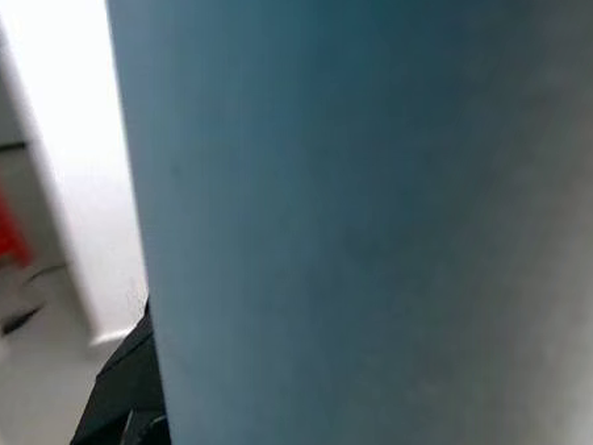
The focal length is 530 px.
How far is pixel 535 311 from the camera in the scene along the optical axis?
5.4 cm

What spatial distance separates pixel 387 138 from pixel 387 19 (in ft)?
0.033

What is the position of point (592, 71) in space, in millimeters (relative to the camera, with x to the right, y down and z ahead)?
(26, -13, 47)

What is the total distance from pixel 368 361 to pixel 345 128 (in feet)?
0.079

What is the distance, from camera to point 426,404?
5.8cm

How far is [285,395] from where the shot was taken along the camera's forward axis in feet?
0.195

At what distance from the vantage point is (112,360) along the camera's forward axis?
7.8 centimetres

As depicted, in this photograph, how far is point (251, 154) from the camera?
0.165ft

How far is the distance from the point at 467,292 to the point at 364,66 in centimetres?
2.4

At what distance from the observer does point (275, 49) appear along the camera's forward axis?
1.80 inches

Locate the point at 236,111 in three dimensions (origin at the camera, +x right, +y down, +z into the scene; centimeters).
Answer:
(-0.6, -1.0, 4.9)

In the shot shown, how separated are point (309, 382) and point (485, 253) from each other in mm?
23

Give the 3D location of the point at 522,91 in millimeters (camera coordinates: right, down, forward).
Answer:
(20, -11, 47)

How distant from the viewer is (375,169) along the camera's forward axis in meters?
0.048

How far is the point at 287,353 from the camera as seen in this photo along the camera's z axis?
5.7cm

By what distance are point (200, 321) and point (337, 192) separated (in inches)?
0.87

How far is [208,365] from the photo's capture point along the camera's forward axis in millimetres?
61
